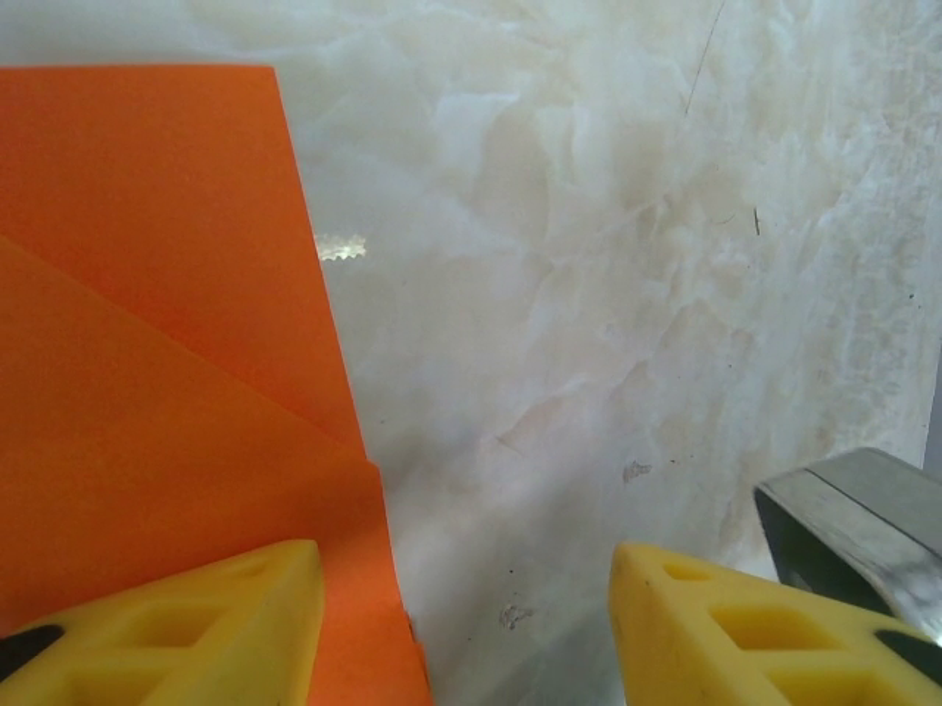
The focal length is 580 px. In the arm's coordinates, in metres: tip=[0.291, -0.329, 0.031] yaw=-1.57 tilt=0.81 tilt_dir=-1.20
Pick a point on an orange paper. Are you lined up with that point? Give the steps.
Orange paper: pixel (181, 434)
Spot straight below the gripper: (398, 530)
Error right in the image ~ -0.037 m
Error up in the image ~ 0.026 m
Image right, in the arm's axes = (cos(yaw), sin(yaw)) = (cos(-1.57), sin(-1.57)) = (0.001, -1.000)
Image up, in the arm's axes = (-sin(yaw), cos(yaw)) = (1.000, 0.001)
Move = error right * image right + error up * image up = -0.037 * (0.001, -1.000) + 0.026 * (1.000, 0.001) = (0.026, 0.037) m
New position = tip + move = (0.291, -0.329) + (0.026, 0.037) = (0.317, -0.292) m
Length of the move = sqrt(0.026**2 + 0.037**2) = 0.045 m
Lined up (within 0.02 m)? 0.045 >= 0.02, so no
